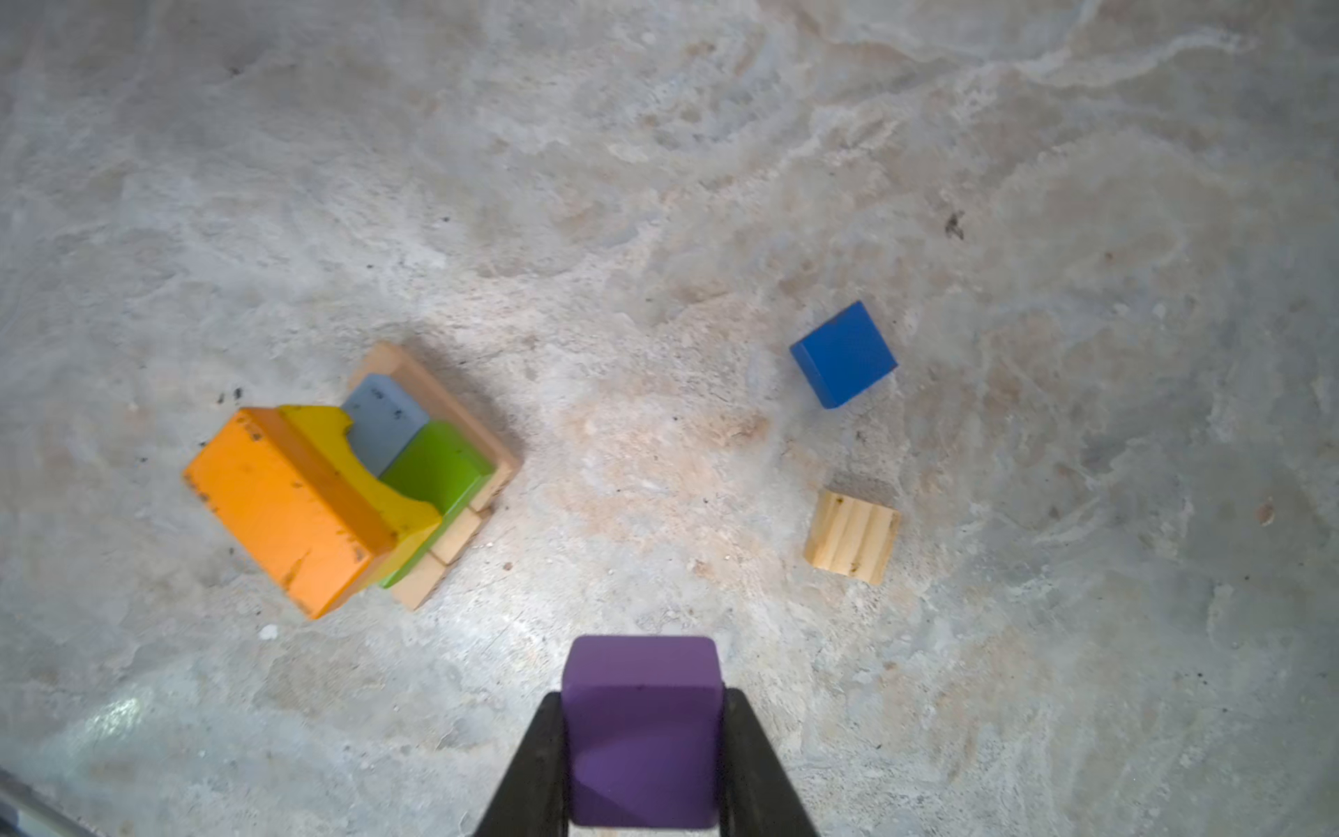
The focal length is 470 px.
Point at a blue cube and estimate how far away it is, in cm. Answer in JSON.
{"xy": [844, 356], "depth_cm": 18.8}
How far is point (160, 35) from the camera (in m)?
0.206
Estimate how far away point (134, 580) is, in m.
0.221
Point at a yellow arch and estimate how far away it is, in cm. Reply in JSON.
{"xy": [362, 471], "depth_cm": 16.3}
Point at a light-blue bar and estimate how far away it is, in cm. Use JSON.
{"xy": [383, 424], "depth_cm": 18.2}
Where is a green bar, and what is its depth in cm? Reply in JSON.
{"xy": [434, 471], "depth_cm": 18.2}
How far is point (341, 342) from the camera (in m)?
0.211
